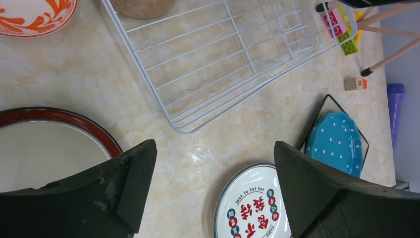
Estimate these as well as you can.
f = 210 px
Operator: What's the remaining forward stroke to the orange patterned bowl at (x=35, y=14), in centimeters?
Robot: roughly 18.4 cm
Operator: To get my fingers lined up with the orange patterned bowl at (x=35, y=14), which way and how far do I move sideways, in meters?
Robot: 0.220 m left
